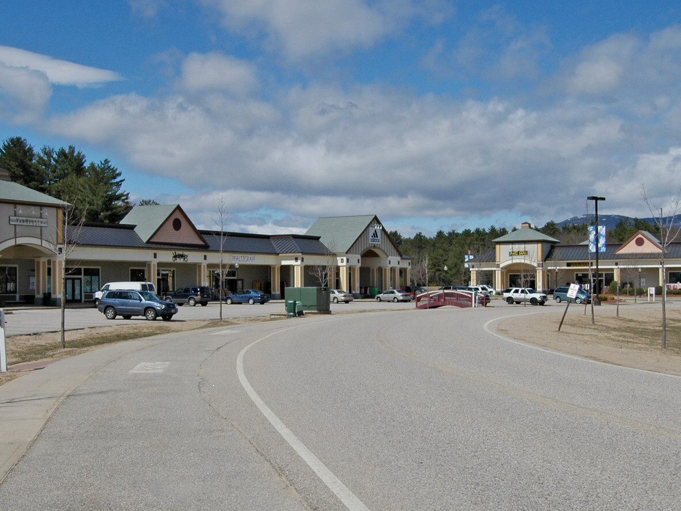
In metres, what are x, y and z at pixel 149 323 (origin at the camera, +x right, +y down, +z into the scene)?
(-8.80, 3.14, 35.22)

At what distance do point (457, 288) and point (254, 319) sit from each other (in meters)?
28.8

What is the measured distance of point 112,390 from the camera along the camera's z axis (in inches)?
506

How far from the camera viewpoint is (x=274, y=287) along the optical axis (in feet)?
256

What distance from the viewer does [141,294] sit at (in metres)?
39.4

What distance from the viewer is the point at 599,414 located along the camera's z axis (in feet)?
31.7

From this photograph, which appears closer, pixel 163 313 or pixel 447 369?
pixel 447 369

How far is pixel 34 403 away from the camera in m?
11.6

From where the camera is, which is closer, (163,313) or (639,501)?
(639,501)

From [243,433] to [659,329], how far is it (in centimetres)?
3048

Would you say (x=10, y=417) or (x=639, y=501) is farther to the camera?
(x=10, y=417)

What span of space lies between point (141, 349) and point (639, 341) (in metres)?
16.9

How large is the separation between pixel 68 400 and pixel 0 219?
146 ft

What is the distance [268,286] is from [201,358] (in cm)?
6020

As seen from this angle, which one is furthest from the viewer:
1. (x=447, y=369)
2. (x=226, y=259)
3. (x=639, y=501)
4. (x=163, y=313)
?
(x=226, y=259)

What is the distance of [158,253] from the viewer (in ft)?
210

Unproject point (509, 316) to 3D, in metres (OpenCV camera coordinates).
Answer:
(9.14, 3.28, 41.19)

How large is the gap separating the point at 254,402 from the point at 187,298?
47.5m

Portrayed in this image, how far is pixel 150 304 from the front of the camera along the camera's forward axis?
126 ft

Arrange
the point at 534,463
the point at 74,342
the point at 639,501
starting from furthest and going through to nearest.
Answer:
the point at 74,342 → the point at 534,463 → the point at 639,501

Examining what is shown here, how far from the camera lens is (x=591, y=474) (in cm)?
668

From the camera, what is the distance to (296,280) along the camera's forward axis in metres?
76.1

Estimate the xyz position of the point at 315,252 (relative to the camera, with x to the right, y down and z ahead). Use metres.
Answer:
(-2.52, -0.29, 78.21)
